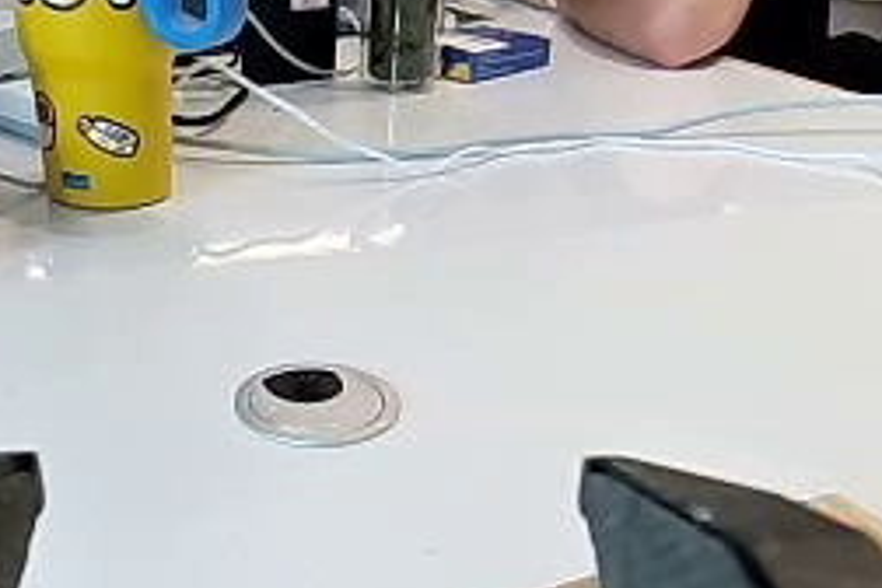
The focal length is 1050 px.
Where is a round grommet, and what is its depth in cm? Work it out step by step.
Position in the image: (295, 404)
Endpoints: (236, 406), (397, 406)
Apparent size = 397 - 236 = 161 px
Real size ≈ 5.6 cm
Distance = focal length * real size / apparent size = 1050 * 5.6 / 161 = 36.5 cm
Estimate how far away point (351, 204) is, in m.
0.567
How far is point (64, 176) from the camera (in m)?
0.548
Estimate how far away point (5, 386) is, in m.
0.378
